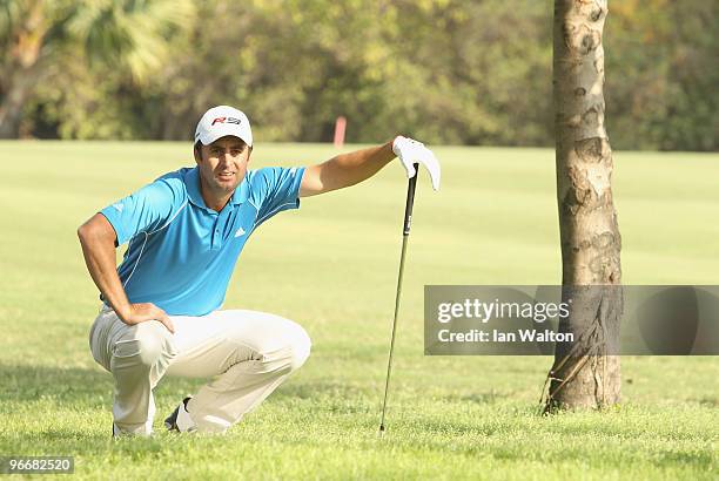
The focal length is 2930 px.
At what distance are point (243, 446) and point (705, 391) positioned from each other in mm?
12081

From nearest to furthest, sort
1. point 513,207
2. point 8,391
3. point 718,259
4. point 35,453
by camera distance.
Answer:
point 35,453 → point 8,391 → point 718,259 → point 513,207

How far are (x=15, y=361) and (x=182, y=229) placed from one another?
1158cm

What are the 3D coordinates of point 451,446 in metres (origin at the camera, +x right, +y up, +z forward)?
(0.38, -0.85, 12.03)

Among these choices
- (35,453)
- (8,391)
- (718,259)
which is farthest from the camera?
(718,259)

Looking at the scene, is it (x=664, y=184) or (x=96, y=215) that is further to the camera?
(x=664, y=184)

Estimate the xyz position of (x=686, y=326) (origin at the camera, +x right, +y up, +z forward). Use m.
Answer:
(1.79, -0.47, 15.97)

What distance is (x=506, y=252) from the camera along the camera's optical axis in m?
38.2

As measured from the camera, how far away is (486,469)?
10.8m

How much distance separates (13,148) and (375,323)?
2961cm

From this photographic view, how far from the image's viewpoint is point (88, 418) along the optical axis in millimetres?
15109

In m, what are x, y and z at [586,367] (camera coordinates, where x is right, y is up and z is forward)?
(1.27, -0.71, 16.39)

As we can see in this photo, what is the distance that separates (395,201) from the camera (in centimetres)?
4703

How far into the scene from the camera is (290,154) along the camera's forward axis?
54.7 meters

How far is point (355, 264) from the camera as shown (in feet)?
122

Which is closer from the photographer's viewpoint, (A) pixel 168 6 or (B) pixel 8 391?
(B) pixel 8 391

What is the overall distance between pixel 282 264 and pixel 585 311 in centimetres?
2159

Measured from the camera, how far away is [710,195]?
4566 cm

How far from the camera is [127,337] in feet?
40.3

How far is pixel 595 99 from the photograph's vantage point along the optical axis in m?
16.1

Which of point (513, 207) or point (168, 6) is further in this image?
point (168, 6)

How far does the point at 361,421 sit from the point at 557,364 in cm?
159

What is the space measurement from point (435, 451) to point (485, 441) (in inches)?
46.3
